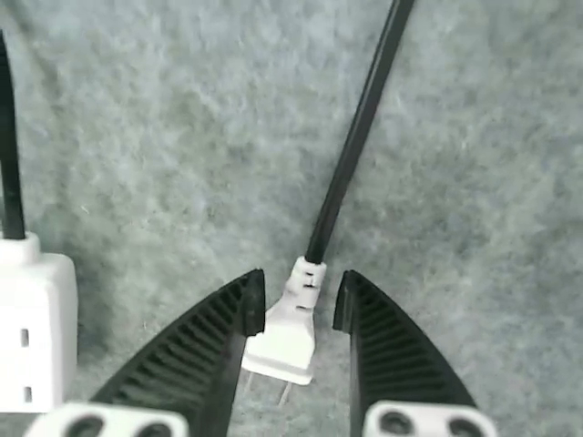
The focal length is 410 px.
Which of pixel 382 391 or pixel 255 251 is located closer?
pixel 382 391

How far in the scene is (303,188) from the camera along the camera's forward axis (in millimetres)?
137

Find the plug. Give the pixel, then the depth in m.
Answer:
[281, 339], 0.150 m

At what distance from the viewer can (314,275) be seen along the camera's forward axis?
143 mm

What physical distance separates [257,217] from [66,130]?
6.8 centimetres

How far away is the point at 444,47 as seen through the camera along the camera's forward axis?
12.7cm

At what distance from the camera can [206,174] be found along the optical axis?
5.40 inches

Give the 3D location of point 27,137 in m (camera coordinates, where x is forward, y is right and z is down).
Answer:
(0.136, -0.085, -0.025)

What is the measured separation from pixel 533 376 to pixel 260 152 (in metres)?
0.132

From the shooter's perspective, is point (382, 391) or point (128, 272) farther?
point (128, 272)

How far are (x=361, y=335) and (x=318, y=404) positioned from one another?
73 millimetres

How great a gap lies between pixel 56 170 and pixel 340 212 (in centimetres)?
9.6

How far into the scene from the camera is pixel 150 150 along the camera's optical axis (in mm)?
136

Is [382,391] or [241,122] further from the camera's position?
[241,122]

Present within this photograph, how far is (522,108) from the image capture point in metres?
0.132

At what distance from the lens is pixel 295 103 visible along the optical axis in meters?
0.130

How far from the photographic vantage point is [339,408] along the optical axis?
0.527 ft

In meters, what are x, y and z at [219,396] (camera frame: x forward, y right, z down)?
(0.090, -0.015, 0.039)
